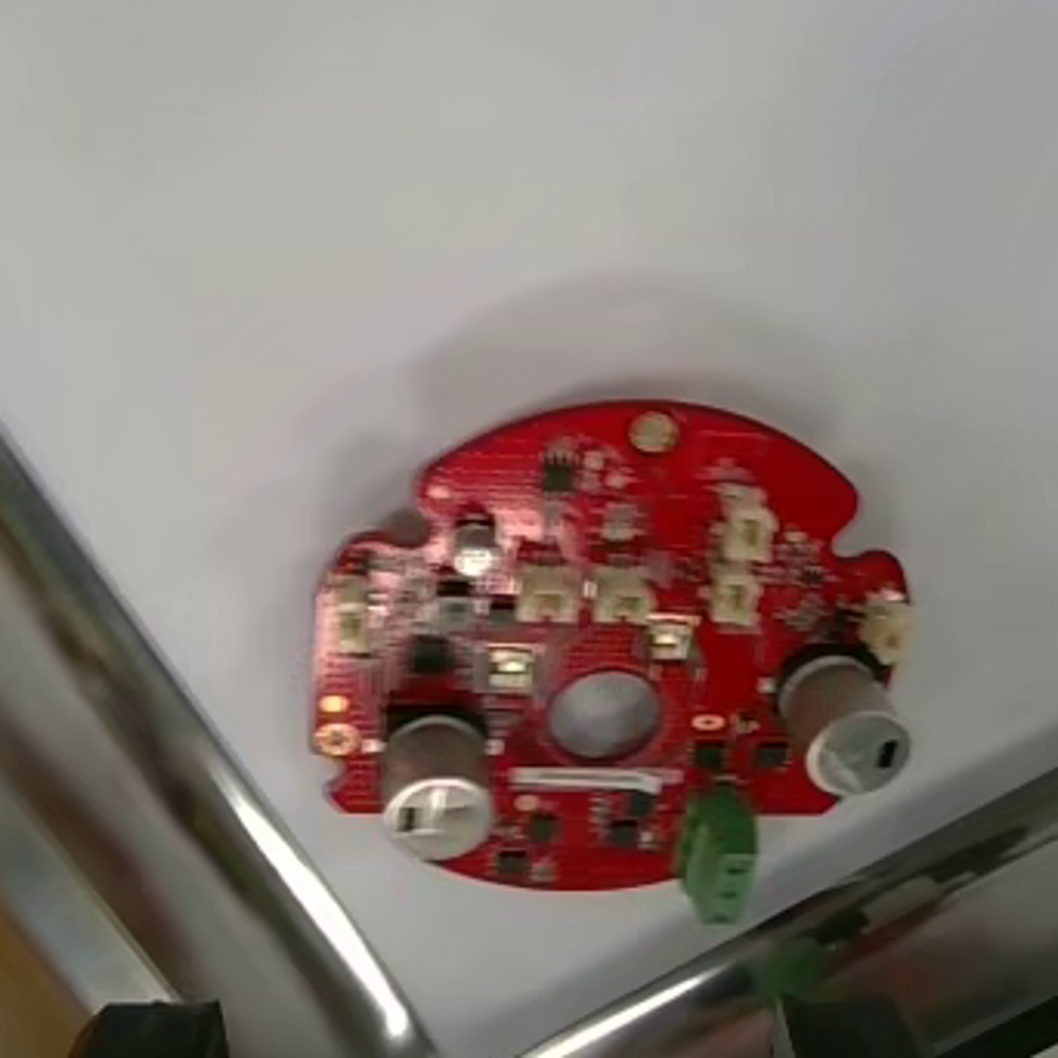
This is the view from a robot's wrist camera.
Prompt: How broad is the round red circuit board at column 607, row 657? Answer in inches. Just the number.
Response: 3.4

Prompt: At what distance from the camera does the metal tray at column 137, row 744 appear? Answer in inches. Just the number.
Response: 7.2

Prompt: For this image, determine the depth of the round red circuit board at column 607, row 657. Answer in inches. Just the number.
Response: 7.3

